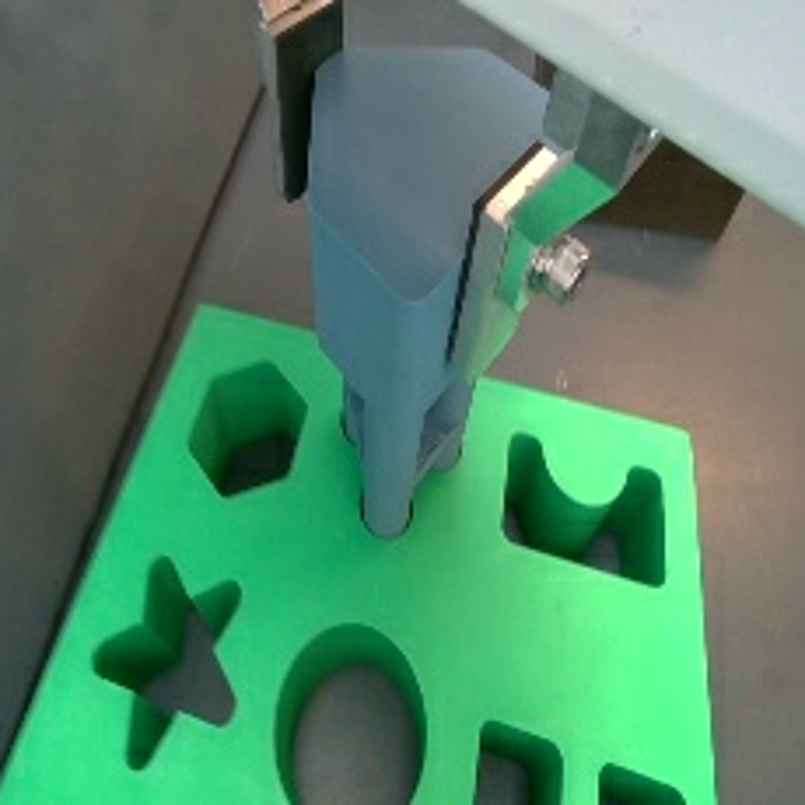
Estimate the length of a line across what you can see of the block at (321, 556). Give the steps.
Actual size ≈ 23.5 cm
Opposite edges: (96, 556), (698, 556)
Size in the image = 698 - 96 = 602 px
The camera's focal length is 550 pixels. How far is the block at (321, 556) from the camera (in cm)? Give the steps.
Depth = focal length × actual size / size in the image = 550 × 23.5 / 602 = 21.5 cm
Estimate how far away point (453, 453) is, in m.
0.223
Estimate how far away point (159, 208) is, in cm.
34.3
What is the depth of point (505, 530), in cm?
26.5
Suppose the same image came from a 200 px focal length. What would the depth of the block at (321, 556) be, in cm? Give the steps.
Depth = focal length × actual size / size in the image = 200 × 23.5 / 602 = 7.8 cm
